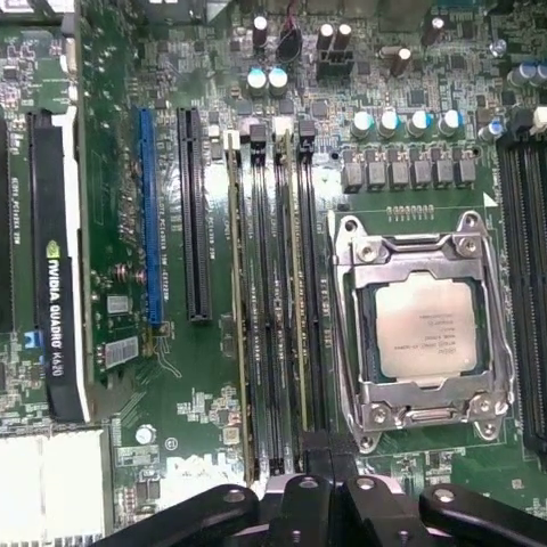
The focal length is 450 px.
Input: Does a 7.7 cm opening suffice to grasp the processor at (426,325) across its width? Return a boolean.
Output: true
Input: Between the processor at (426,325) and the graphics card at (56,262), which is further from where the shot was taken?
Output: processor
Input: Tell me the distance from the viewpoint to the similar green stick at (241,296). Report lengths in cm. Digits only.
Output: 19.3
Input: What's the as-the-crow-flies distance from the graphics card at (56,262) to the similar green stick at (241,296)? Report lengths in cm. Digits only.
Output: 8.3
